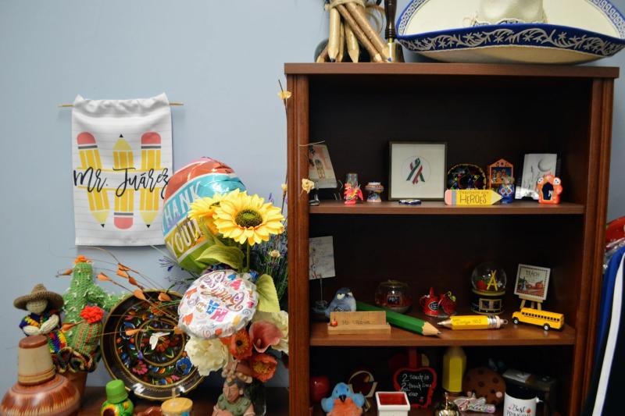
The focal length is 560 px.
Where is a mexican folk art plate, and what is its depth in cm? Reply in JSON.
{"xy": [148, 347], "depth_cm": 153.7}
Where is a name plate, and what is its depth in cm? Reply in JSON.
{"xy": [358, 323], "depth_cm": 139.0}
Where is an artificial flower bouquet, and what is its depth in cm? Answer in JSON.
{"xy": [234, 296], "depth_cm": 130.3}
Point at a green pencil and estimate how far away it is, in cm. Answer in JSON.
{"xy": [402, 320], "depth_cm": 142.0}
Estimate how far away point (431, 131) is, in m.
1.556
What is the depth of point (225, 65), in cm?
156.7
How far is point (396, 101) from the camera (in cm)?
154.6
